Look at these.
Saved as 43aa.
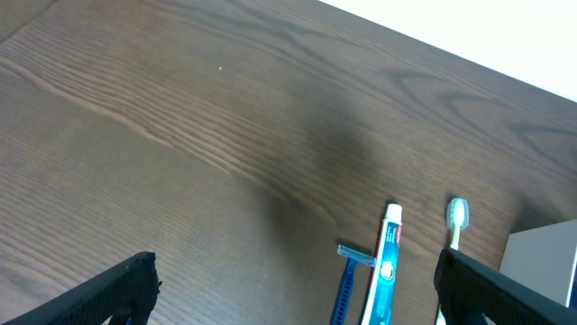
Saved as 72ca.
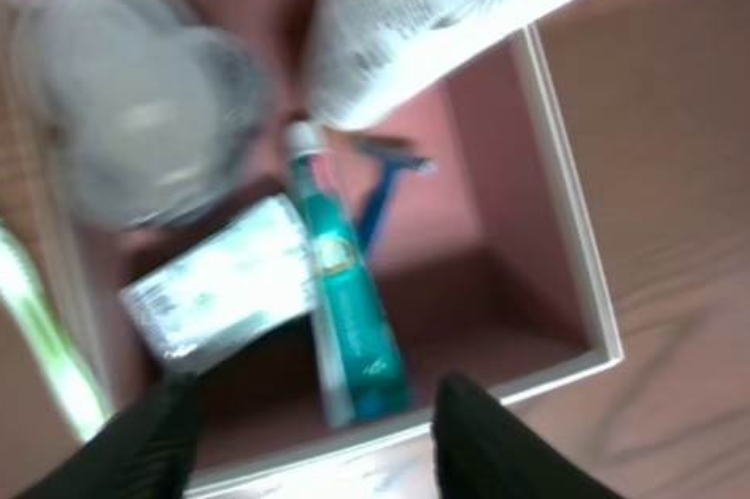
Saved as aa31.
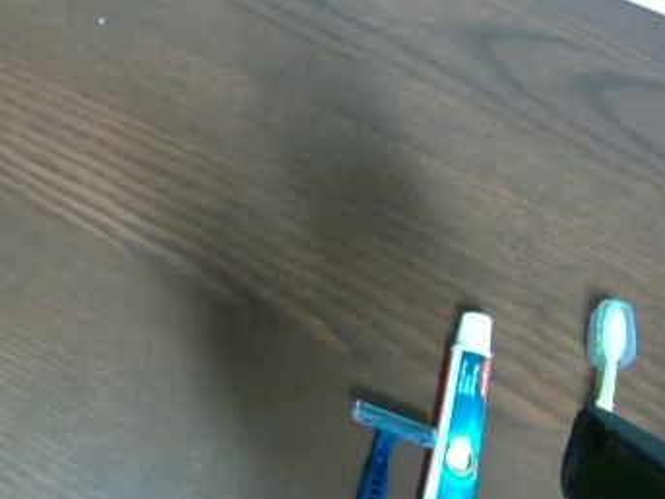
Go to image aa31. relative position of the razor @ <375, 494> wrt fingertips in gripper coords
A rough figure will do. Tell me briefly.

You'd move 6cm to the right, 19cm down and 15cm forward.

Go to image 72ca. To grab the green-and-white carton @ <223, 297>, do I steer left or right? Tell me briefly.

For the green-and-white carton @ <223, 297>, it's left.

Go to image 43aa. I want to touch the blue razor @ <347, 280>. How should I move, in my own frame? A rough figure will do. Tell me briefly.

6cm to the right, 18cm down and 16cm forward in the gripper frame.

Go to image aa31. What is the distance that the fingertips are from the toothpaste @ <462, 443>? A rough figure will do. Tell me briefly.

That's about 26cm.

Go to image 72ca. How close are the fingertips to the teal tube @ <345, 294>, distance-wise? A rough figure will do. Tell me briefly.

13cm, roughly.

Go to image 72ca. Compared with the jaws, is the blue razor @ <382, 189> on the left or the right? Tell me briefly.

My answer: right.

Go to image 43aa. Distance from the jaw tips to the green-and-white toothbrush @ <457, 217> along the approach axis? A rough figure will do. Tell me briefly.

21cm forward.

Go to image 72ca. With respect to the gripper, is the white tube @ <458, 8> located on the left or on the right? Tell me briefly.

My answer: right.

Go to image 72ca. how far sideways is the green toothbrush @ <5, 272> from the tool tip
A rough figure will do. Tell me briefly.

I'd say 15cm to the left.

